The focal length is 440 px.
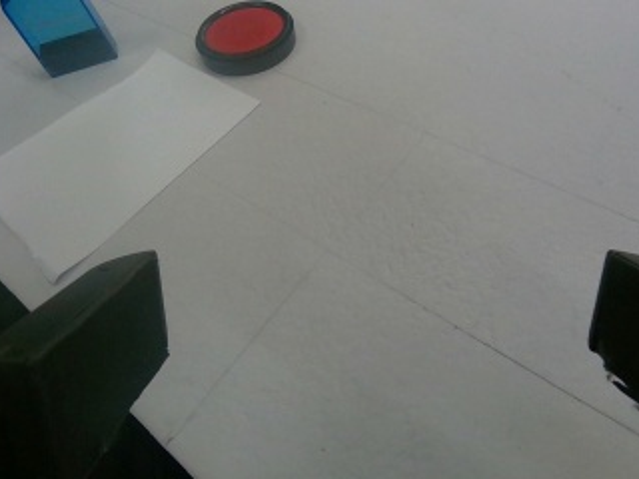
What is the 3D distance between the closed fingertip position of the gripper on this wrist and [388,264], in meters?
0.093

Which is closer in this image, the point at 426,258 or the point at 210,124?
the point at 426,258

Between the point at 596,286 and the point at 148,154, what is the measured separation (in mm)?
247

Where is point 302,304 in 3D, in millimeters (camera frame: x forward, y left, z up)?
(198, 7, -30)

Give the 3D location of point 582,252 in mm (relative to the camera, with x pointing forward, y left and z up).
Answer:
(192, -119, -6)

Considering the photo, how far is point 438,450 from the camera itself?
159mm

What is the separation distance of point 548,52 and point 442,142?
103 mm

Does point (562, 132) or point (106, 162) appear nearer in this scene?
point (562, 132)

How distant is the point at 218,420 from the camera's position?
177 mm

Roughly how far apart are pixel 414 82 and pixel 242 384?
0.200m

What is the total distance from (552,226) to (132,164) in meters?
0.231

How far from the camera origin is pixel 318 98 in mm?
270

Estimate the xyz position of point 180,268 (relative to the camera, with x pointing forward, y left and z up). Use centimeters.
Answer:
(21.8, 6.8, -1.4)

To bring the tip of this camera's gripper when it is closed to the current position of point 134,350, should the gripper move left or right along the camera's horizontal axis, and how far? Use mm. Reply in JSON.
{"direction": "left", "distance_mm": 47}

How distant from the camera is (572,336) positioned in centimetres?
17.3

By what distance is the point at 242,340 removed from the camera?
0.193m

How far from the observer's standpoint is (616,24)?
0.889ft

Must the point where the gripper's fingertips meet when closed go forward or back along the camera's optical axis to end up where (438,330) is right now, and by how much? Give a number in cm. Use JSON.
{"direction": "forward", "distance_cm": 7.1}

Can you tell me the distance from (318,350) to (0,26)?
0.388 metres

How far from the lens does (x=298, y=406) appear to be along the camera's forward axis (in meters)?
0.175

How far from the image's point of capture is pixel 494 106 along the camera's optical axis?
0.811 feet

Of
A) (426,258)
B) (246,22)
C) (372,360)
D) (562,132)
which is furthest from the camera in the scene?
(246,22)

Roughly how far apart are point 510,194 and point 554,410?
0.103 meters

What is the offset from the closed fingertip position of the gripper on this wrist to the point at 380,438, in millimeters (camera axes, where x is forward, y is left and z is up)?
(52, -10, -69)

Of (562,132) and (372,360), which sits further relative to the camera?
(562,132)

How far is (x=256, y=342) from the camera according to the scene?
0.629 feet

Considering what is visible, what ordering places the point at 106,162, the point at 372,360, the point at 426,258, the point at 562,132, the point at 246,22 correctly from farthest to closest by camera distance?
1. the point at 246,22
2. the point at 106,162
3. the point at 562,132
4. the point at 426,258
5. the point at 372,360
